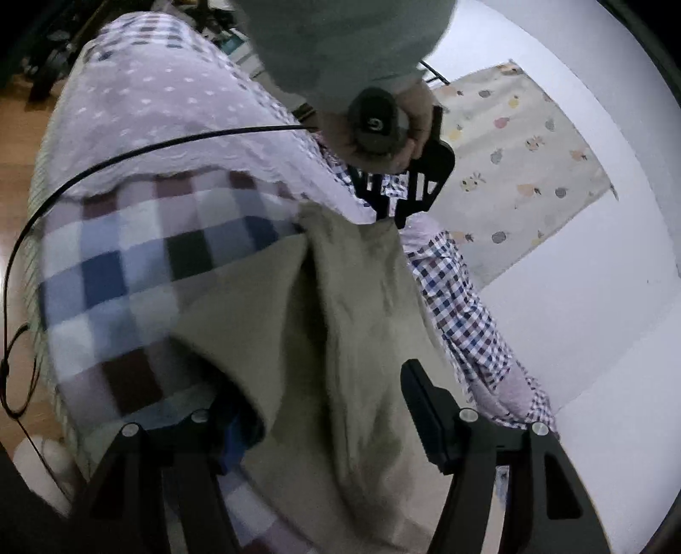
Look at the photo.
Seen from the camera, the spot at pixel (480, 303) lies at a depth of 946 millimeters.
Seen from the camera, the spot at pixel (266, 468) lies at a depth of 89 millimeters.
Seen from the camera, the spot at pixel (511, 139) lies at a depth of 1139 millimeters.
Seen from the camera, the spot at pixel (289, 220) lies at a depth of 173 millimeters.
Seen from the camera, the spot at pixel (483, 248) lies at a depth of 1296 millimeters.
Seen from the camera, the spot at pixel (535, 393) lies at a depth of 922 millimeters.
